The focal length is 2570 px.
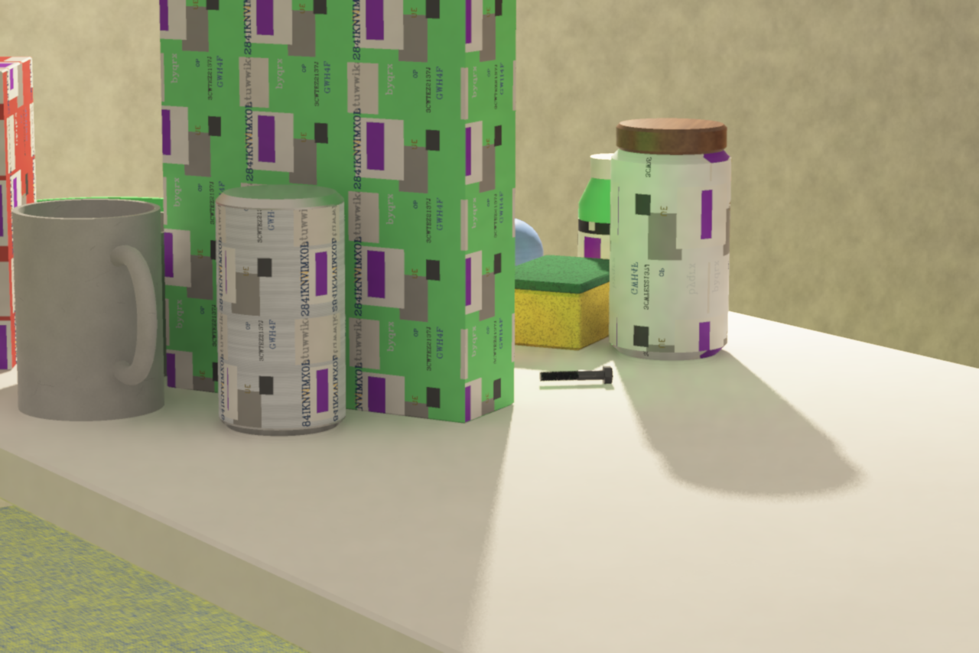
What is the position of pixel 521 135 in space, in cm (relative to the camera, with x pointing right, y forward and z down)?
(6.3, 512.9, -38.1)

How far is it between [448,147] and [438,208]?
3.3cm

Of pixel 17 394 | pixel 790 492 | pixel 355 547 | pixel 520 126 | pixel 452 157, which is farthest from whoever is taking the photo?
pixel 520 126

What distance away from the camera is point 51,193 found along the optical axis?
4.605m

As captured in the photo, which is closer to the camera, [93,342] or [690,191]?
[93,342]

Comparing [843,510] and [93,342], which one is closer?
[843,510]

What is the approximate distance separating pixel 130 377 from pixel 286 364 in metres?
0.087

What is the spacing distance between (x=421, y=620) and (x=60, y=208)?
1.572ft

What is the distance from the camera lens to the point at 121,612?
157.87 inches

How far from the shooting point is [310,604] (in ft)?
3.437

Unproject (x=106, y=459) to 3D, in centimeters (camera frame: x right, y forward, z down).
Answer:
(-18.8, 126.1, 6.6)

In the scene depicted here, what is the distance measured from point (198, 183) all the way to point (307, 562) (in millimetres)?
372

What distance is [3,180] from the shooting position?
4.771ft

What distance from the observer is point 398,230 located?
1342mm

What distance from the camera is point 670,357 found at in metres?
1.506

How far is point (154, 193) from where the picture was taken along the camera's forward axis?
471.5cm

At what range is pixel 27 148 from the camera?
5.017 ft
